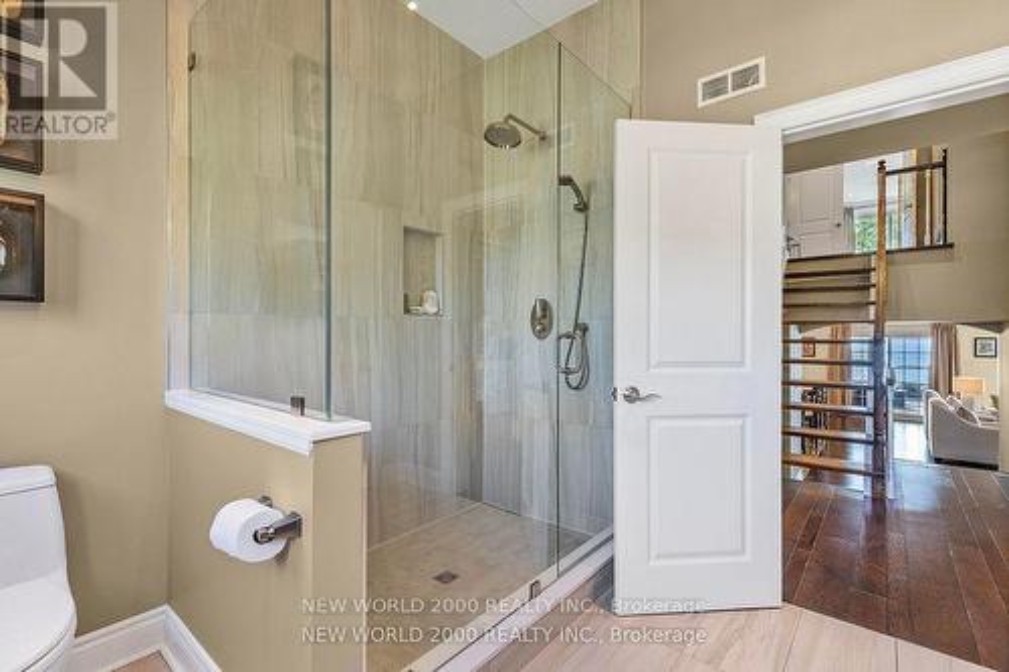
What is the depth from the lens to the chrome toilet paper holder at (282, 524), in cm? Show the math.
Edges: (253, 531), (301, 531)
Physical size parallel to the image plane ≈ 11.6 cm
Size in the image = 301 - 253 = 48 px
Focal length ≈ 490 px
Depth = focal length · physical size / size in the image = 490 · 11.6 / 48 = 118.4 cm
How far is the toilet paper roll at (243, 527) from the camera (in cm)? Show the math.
Edges: (209, 539), (285, 539)
Physical size parallel to the image plane ≈ 18.5 cm
Size in the image = 285 - 209 = 76 px
Depth = focal length · physical size / size in the image = 490 · 18.5 / 76 = 119.3 cm
